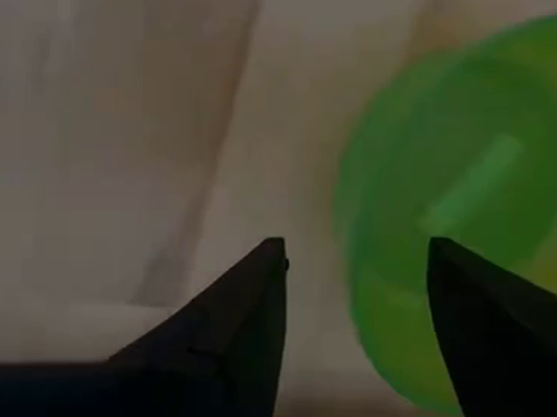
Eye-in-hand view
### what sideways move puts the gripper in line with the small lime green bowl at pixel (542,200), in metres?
right 0.073 m

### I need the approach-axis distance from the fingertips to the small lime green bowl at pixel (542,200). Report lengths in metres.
0.071 m

